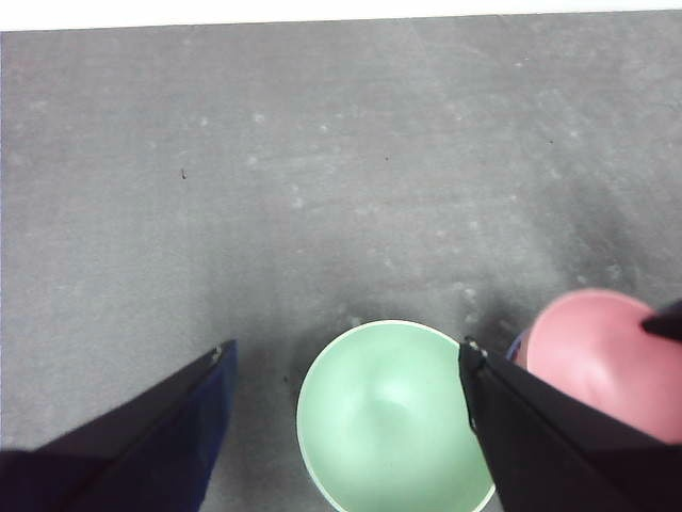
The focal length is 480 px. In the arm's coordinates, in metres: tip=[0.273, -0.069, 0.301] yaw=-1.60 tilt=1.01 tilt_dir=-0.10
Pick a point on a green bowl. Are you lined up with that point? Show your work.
Green bowl: pixel (388, 417)
Where the gripper would land, going straight down: below the image
Error right in the image ≈ 0.062 m
Error up in the image ≈ 0.081 m
Image right, in the arm's axes = (cos(yaw), sin(yaw)) = (cos(-1.60), sin(-1.60)) = (-0.029, -1.000)
Image up, in the arm's axes = (-sin(yaw), cos(yaw)) = (1.000, -0.029)
Move = error right × image right + error up × image up = 0.062 × (-0.029, -1.000) + 0.081 × (1.000, -0.029) = (0.079, -0.064) m
New position = tip + move = (0.273, -0.069) + (0.079, -0.064) = (0.352, -0.133) m
Distance to move = √(0.079² + (-0.064)²) = 0.102 m
Lined up (within 0.02 m)? 0.102 ≥ 0.02, so no
